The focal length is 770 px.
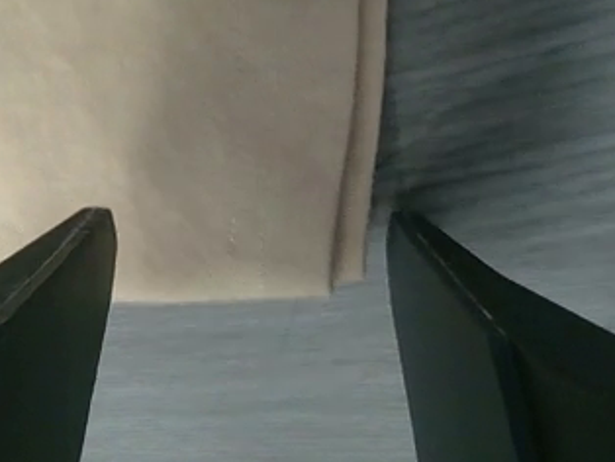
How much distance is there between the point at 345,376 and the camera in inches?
7.52

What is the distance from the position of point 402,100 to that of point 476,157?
0.057ft

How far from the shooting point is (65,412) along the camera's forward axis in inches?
4.57

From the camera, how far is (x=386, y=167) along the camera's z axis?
149 mm

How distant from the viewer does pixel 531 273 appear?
0.155m

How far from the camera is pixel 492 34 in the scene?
0.127 meters

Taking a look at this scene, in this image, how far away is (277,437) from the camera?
0.215 m

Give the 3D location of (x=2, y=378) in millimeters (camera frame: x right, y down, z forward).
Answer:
(-34, 17, 87)

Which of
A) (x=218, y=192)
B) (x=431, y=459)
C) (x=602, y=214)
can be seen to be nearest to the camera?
(x=431, y=459)

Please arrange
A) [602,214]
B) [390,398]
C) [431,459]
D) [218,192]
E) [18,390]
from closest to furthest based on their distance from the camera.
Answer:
[18,390], [431,459], [602,214], [218,192], [390,398]

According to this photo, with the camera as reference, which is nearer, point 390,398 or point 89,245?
point 89,245

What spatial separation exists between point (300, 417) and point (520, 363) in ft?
0.432

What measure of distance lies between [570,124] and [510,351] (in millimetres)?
62

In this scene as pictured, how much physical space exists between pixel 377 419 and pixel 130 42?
110mm

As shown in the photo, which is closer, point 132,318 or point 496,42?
point 496,42

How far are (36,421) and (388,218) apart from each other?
0.081m

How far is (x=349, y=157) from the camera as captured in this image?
0.150 metres

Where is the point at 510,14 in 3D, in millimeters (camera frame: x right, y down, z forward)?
(33, -35, 124)

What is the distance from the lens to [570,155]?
0.449 feet

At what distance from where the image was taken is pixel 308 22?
0.439ft

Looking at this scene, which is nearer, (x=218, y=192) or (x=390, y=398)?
(x=218, y=192)

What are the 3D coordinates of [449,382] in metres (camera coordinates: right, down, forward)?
(0.019, 0.020, 0.106)

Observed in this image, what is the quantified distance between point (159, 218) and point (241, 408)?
0.064m
